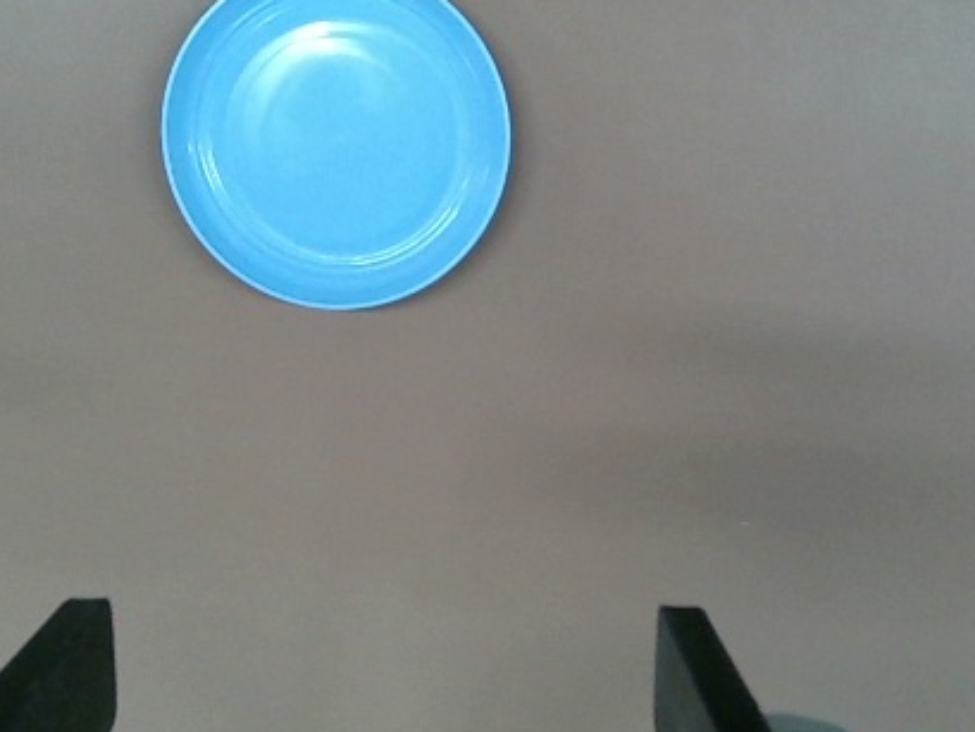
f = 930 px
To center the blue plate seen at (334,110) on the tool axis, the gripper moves 0.06 m left and 0.12 m up.
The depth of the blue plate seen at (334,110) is 0.54 m.
